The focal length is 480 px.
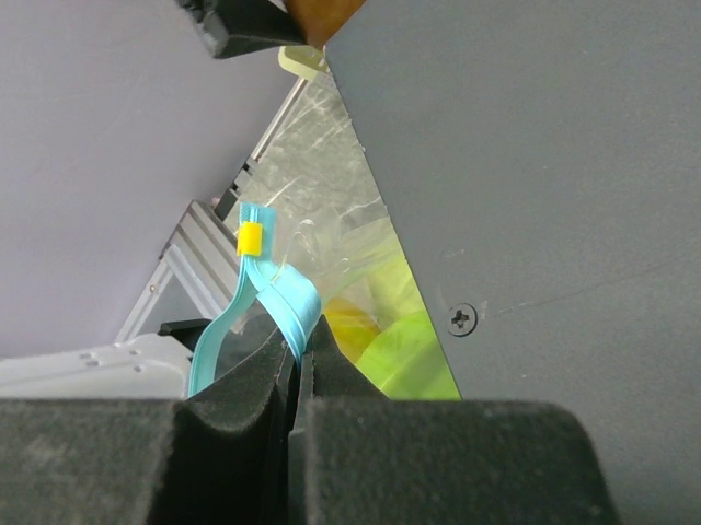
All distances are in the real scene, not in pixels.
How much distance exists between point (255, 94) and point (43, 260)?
12.75 inches

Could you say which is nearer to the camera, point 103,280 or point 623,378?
point 623,378

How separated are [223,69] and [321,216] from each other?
0.21 meters

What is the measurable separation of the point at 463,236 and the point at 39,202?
1.814 feet

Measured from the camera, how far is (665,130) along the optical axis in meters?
0.07

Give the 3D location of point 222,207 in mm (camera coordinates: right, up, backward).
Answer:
(-166, 72, -610)

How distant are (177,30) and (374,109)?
46.2 cm

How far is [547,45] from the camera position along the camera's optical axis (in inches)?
3.49

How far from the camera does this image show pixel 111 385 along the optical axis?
0.28 m

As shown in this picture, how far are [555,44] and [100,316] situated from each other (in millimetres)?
678

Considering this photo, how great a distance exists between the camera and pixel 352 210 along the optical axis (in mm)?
469

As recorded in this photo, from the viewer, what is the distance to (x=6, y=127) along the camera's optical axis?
1.447 ft

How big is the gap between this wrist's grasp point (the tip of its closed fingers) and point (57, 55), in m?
0.45

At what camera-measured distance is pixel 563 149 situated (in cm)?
8.0

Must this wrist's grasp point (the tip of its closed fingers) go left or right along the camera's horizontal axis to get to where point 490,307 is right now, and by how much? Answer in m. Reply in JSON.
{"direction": "right", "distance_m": 0.037}

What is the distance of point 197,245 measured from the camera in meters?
0.59

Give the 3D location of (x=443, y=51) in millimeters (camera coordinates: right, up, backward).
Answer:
(20, 47, -106)

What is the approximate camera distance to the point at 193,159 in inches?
22.91

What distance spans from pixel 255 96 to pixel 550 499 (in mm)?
606

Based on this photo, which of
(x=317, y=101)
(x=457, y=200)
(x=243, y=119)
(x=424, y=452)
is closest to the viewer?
(x=424, y=452)

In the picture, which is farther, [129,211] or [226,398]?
[129,211]

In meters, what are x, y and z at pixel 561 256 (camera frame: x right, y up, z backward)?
(0.032, 0.001, -0.074)

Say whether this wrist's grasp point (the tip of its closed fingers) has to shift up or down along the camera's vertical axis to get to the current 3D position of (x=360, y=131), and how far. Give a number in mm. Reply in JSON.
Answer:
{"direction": "up", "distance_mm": 50}

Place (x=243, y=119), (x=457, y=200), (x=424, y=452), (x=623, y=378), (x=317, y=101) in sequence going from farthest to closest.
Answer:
(x=243, y=119)
(x=317, y=101)
(x=457, y=200)
(x=623, y=378)
(x=424, y=452)

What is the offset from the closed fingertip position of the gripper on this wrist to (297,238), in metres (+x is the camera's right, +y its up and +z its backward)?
(-0.042, 0.043, -0.351)

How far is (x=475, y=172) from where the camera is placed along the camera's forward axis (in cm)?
9.0

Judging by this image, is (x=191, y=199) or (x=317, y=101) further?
(x=191, y=199)
